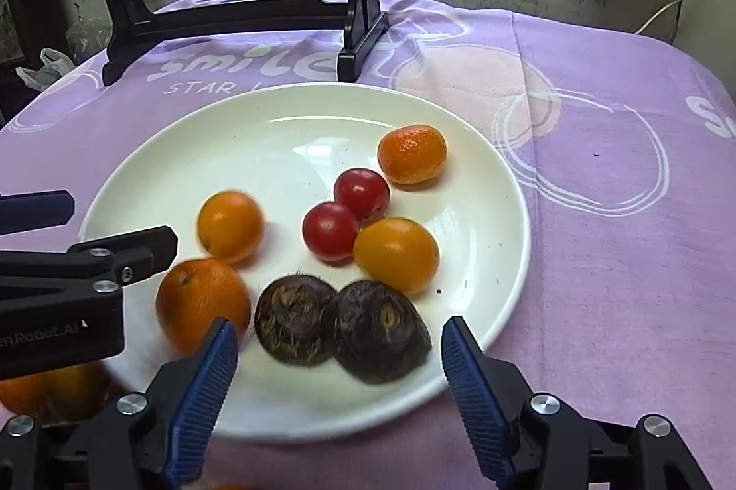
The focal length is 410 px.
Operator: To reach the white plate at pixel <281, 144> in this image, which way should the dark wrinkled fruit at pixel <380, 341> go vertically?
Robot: up
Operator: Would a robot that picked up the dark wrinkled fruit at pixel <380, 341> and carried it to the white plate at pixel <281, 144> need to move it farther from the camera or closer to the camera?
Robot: farther
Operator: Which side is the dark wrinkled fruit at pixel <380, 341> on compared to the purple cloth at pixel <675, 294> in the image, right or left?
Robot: left
